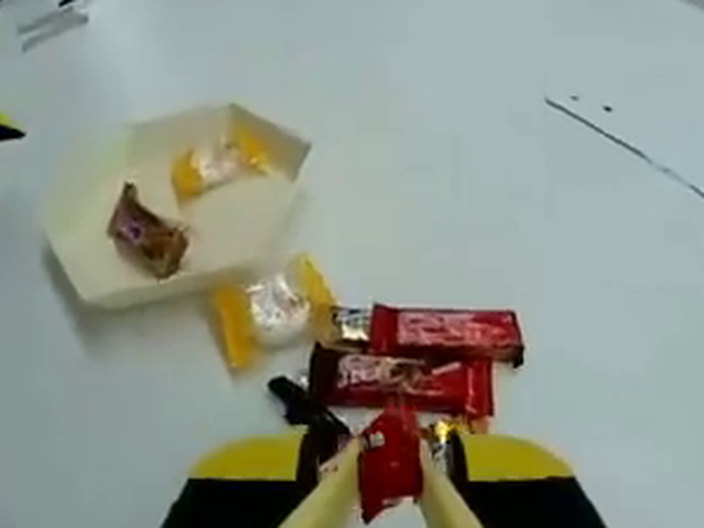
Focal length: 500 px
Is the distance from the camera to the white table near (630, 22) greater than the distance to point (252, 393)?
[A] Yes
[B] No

A

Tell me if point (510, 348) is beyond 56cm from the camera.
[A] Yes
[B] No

B

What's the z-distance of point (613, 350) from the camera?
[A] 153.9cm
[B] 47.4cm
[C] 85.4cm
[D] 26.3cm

D

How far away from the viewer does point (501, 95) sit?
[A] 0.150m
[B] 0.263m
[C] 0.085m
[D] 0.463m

D

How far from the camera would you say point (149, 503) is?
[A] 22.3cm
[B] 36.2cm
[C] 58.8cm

A

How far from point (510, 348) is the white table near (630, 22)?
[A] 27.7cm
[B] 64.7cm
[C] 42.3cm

B

